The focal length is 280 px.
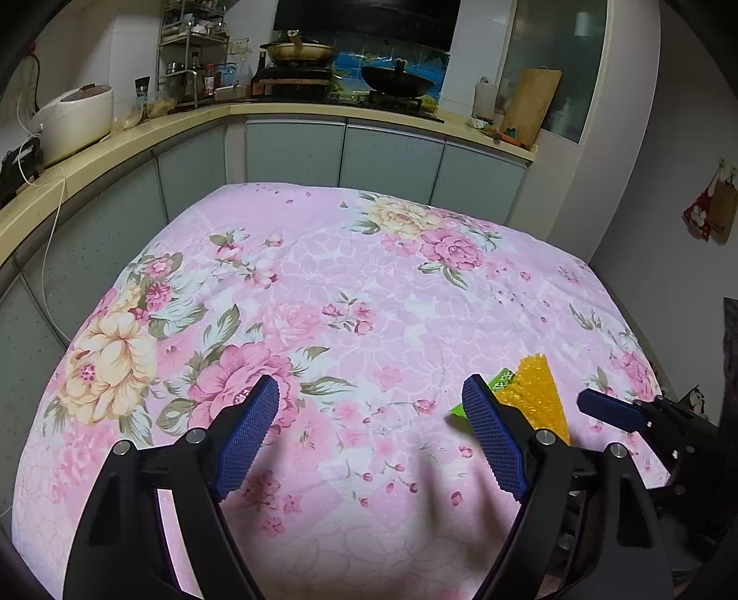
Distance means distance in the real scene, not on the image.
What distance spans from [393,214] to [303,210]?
113mm

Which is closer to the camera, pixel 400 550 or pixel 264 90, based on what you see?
pixel 400 550

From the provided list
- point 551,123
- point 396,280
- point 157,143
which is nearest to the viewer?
point 396,280

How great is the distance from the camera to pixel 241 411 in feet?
0.288

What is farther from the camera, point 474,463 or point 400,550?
point 474,463

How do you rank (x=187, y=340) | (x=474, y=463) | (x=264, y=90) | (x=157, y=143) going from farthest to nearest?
(x=264, y=90)
(x=157, y=143)
(x=187, y=340)
(x=474, y=463)

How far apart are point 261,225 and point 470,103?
1499 millimetres

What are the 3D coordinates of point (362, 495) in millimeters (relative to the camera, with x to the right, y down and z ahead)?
(-3, 103, 131)

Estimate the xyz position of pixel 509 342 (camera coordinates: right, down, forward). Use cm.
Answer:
(12.6, 3.2, 23.1)

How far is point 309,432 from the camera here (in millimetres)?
154

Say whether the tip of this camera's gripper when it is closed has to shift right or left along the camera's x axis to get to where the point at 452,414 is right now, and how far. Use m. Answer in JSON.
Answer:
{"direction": "right", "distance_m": 0.057}

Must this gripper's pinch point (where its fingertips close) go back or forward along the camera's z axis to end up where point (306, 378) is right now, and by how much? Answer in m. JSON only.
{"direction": "forward", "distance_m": 0.048}

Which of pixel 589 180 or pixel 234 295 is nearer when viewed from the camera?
pixel 234 295

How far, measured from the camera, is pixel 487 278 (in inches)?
11.63

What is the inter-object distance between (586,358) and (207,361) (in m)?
0.345

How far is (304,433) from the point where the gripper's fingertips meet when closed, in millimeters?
58

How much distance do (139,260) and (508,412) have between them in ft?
1.075

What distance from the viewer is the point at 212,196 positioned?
323 mm

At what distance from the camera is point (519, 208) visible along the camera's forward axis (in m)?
1.017

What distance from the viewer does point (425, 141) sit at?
2.874 feet

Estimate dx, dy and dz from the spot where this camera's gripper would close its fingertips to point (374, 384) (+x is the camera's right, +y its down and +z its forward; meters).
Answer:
(0.005, 0.017, 0.055)

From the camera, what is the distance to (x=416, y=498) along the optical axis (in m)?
0.132

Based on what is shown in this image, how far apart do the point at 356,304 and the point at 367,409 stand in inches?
3.68

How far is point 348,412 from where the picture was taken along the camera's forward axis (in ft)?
0.549

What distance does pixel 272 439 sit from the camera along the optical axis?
0.479ft

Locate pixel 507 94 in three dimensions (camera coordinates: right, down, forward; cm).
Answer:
(70.6, -107.6, 101.4)

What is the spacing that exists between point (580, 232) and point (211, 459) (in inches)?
47.23
